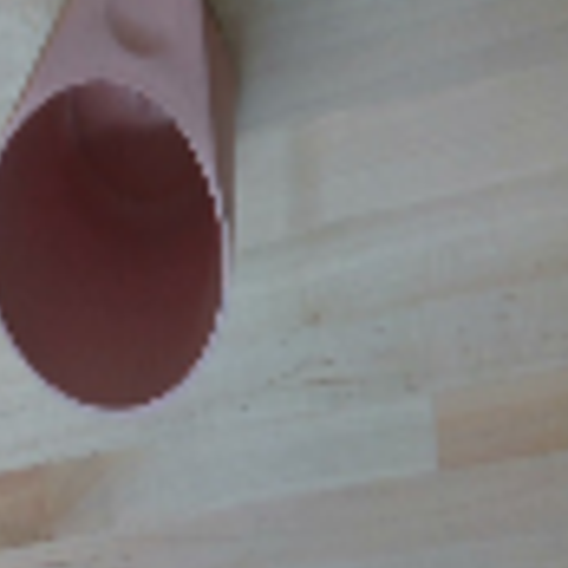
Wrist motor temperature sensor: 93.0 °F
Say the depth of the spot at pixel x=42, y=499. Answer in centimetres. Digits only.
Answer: 31.2
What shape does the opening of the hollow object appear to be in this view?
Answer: The opening appears as an oval.
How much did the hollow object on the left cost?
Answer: Can't tell from the photo.
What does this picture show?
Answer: A pink, hollow, cup-like object with a dark reddish interior is at the left of the view, over a light wooden surface made of joined strips.
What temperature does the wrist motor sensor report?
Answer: The wrist motor sensor reports 93.0 °F.
